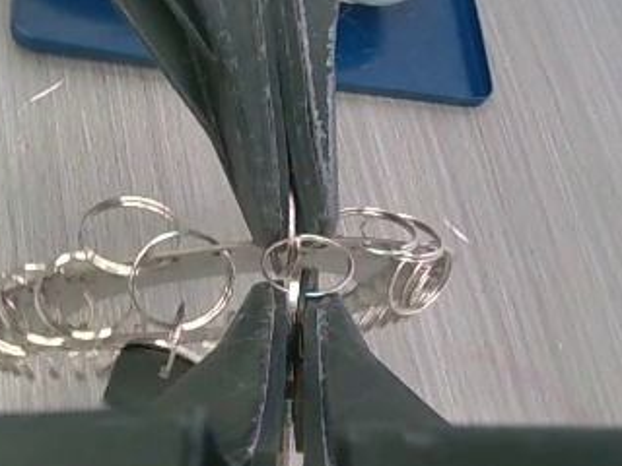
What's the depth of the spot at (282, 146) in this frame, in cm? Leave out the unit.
14.9
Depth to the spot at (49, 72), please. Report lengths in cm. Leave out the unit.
46.9
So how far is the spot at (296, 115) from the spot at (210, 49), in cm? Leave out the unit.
2.2
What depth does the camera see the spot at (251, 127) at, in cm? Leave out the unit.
14.5
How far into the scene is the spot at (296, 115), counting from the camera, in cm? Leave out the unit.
14.7
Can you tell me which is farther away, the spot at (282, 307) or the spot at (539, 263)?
spot at (539, 263)
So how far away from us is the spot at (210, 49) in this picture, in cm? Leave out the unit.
15.0
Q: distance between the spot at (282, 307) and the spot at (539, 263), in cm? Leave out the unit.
47.0
